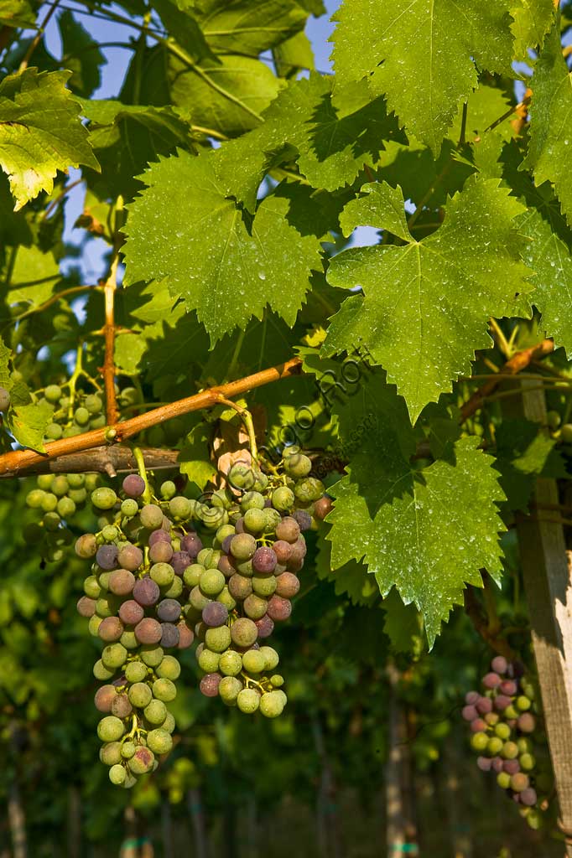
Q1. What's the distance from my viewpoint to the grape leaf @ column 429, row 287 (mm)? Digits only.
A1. 755

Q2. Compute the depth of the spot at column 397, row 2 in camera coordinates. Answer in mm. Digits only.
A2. 758

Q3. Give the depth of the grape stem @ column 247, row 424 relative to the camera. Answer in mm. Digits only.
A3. 806

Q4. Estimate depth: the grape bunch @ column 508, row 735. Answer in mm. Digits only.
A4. 1111

